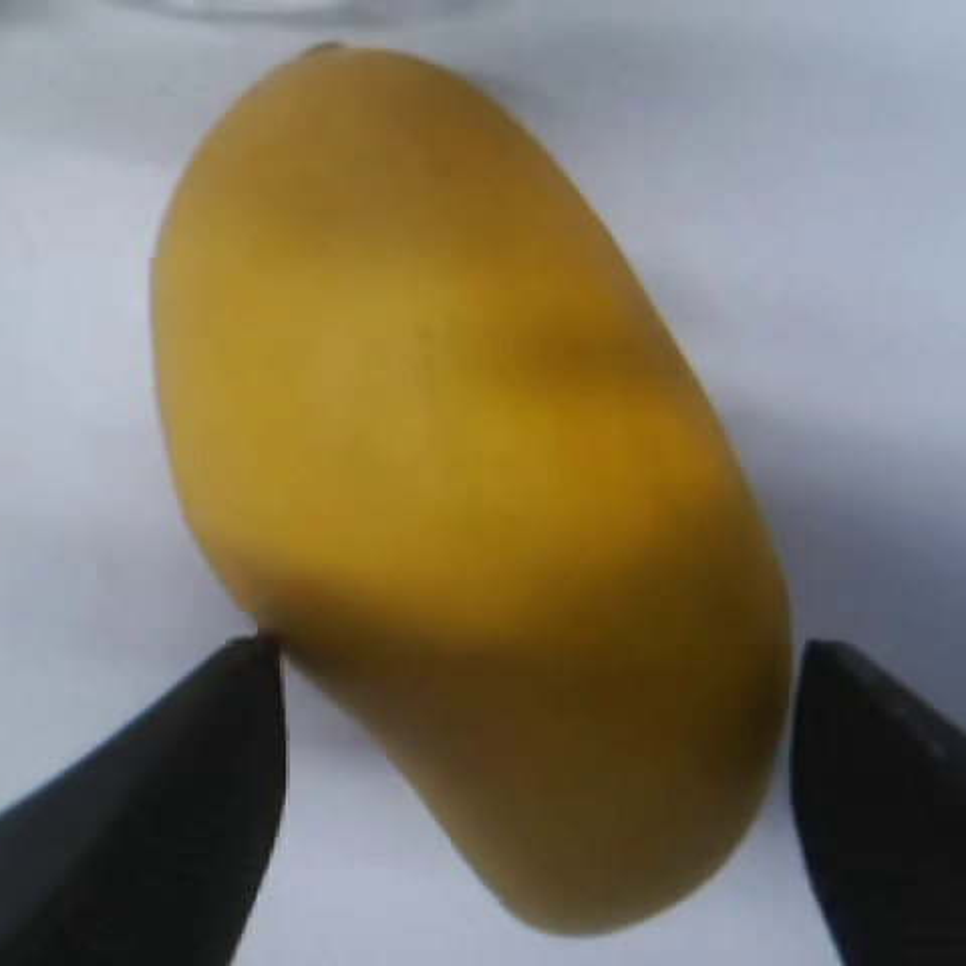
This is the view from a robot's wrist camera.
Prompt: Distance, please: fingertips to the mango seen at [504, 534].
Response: 0.035 m

